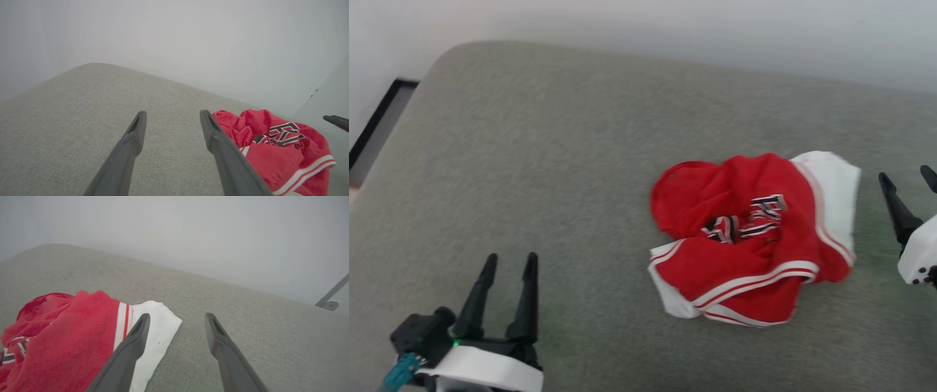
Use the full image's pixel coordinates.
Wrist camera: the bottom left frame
**Question:** Say the depth of the white sleeve @ (155, 337).
A) 8cm B) 20cm C) 12cm D) 5cm
**Answer:** B)

**Question:** For the point at (205, 214) and the point at (186, 312), which is farther from the camera?
A) the point at (186, 312) B) the point at (205, 214)
**Answer:** B)

**Question:** I'd like the distance from the camera to the point at (24, 275).
A) 23cm B) 85cm C) 55cm D) 36cm
**Answer:** D)

**Question:** Is the separation between the point at (207, 367) and the camera under 8cm?
A) Yes B) No
**Answer:** B)

